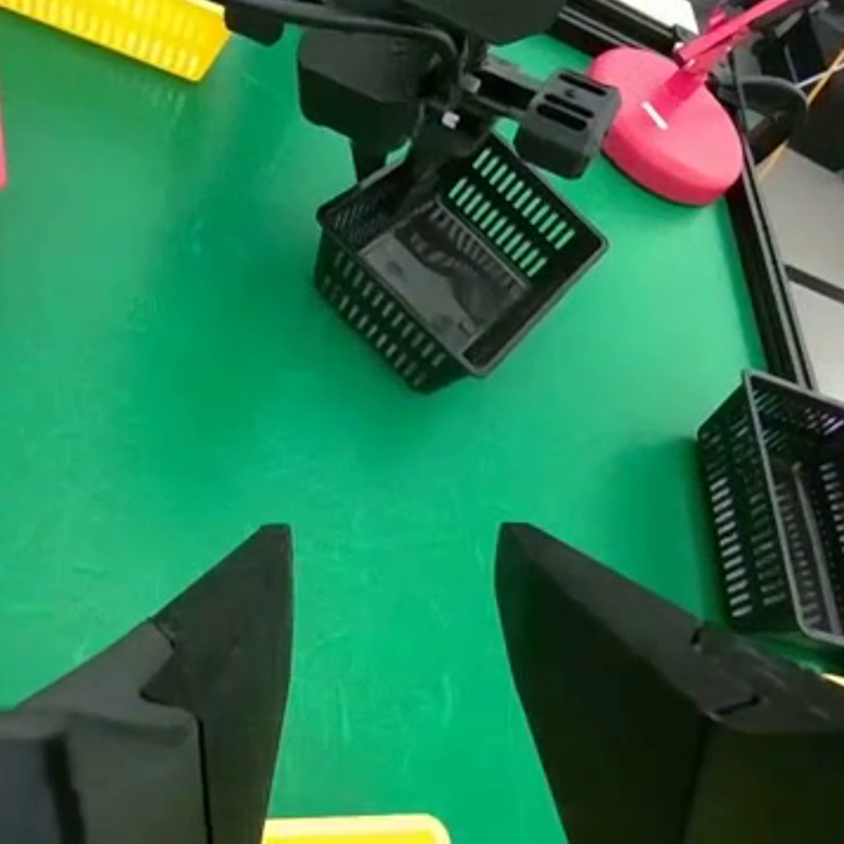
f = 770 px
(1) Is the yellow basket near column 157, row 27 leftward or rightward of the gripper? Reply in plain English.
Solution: For alignment with the yellow basket near column 157, row 27, the direction of travel is left.
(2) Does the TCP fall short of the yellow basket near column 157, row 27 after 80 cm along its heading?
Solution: no
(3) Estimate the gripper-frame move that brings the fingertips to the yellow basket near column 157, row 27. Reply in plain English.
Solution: The hand-frame displacement from the fingertips to the yellow basket near column 157, row 27 is 9.9 cm to the left, 10.9 cm up and 35.7 cm forward.
